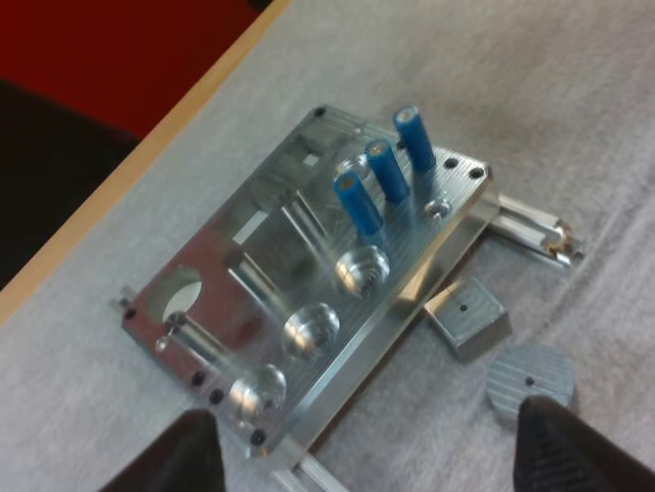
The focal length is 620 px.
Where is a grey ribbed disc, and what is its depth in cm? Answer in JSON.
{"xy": [528, 369], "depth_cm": 36.6}
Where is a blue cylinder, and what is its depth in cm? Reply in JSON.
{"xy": [407, 122], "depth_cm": 40.9}
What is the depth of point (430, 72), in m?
0.585
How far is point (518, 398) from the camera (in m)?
0.359
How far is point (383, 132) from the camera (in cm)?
48.2
